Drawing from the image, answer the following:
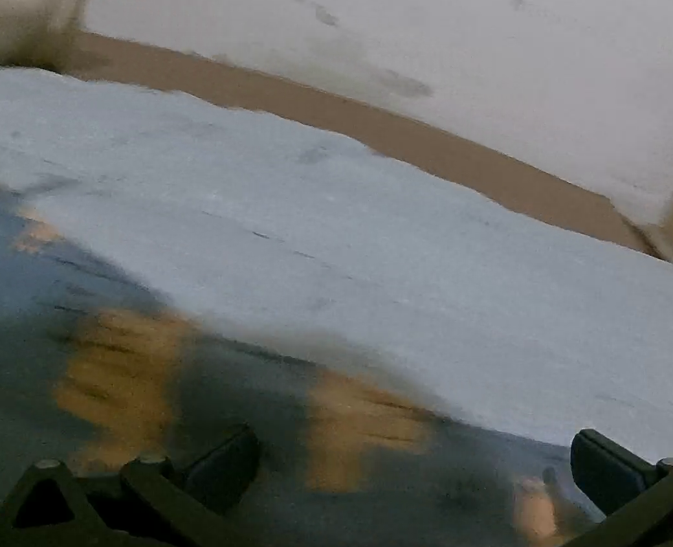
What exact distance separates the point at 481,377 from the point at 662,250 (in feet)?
3.114

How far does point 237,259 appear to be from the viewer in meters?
0.277

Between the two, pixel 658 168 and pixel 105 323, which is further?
pixel 658 168

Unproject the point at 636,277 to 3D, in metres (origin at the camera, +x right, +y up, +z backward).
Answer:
(0.289, 0.001, -0.407)

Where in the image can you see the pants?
(85, 337)

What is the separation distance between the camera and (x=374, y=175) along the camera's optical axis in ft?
1.473

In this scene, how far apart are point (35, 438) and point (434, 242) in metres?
0.298

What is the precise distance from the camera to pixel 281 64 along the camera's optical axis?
4.504 ft

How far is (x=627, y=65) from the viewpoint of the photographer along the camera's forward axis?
1025 mm

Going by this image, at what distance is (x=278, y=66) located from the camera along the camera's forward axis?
1379mm

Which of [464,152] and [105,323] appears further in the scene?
[464,152]

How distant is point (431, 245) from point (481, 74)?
1.029 m

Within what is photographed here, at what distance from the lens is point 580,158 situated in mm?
1166

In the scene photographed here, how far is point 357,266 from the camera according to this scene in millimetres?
305

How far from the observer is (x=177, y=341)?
0.588 feet

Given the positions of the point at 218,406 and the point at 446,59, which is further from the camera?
the point at 446,59

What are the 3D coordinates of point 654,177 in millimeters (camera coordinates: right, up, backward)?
(850, 284, -1098)

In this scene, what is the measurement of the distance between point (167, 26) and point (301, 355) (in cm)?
162.8
